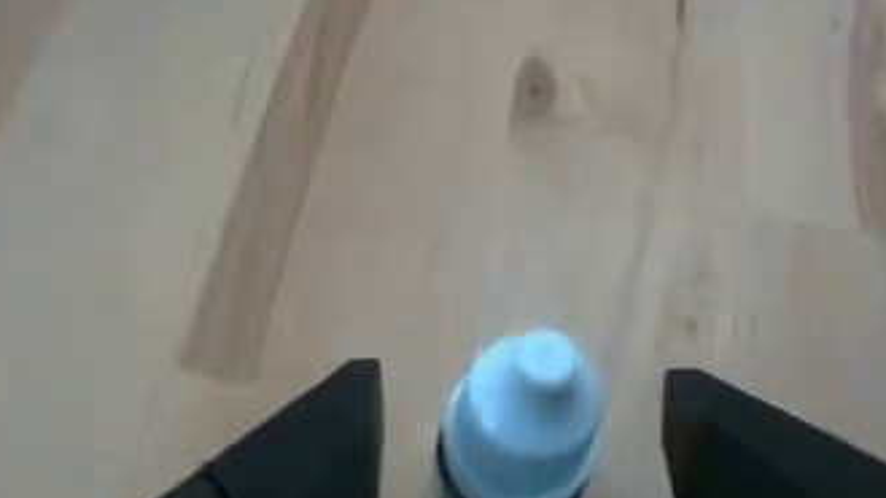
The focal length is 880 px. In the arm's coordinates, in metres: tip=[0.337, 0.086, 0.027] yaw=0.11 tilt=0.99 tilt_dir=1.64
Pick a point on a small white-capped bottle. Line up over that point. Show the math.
Small white-capped bottle: pixel (515, 448)
Where the gripper would land: (527, 400)
Gap right in the picture ≈ -0.002 m
Gap up in the picture ≈ -0.009 m
Picture right, in the arm's axes = (cos(yaw), sin(yaw)) = (cos(0.11), sin(0.11)) = (0.994, 0.110)
Picture up, in the arm's axes = (-sin(yaw), cos(yaw)) = (-0.110, 0.994)
Move = gap right × picture right + gap up × picture up = -0.002 × (0.994, 0.110) + (-0.009) × (-0.110, 0.994) = (-0.001, -0.009) m
Target = tip + move = (0.337, 0.086) + (-0.001, -0.009) = (0.336, 0.077) m
Length of the move = √((-0.001)² + (-0.009)²) = 0.009 m
Lined up before moving (within 0.02 m)? 0.009 < 0.02, so yes
